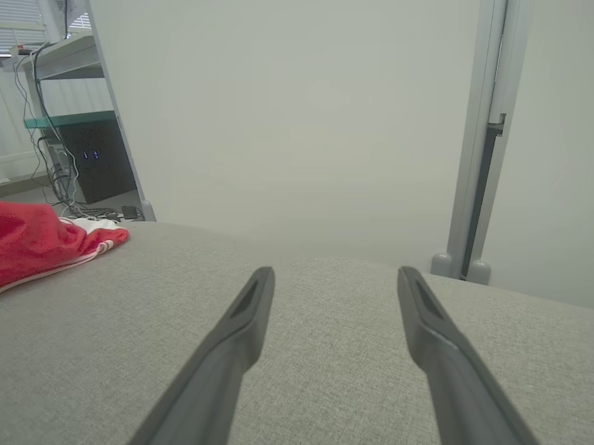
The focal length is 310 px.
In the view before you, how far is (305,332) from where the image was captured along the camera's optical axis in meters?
0.222

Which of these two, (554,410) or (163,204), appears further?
(163,204)

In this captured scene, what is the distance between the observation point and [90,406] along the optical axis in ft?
0.593

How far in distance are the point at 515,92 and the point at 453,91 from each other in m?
0.089

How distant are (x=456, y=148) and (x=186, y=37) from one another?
2.102 ft

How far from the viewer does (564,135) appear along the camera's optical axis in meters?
0.418

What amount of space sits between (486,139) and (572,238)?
0.711 ft

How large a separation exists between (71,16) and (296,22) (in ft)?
3.955

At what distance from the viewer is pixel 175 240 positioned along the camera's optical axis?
43.2cm

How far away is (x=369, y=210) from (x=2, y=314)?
1.845ft

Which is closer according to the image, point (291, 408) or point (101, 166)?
point (291, 408)

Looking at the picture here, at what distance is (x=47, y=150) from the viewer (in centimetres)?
158.4

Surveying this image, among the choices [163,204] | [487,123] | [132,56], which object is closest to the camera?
[487,123]

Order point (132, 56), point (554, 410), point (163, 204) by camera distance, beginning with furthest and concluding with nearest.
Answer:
1. point (163, 204)
2. point (132, 56)
3. point (554, 410)

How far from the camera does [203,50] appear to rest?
0.736 meters

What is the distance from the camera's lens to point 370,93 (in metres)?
0.561

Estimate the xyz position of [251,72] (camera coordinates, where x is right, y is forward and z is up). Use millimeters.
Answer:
(-94, 685, 316)

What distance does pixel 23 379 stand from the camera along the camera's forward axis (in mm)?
208

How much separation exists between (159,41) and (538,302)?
0.925 meters

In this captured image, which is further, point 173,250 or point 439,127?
point 439,127

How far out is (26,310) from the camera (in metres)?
0.290

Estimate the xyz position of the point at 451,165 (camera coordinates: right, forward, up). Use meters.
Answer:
(0.274, 0.524, 0.101)

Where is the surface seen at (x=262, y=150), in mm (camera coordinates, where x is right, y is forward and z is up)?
(-79, 745, 167)
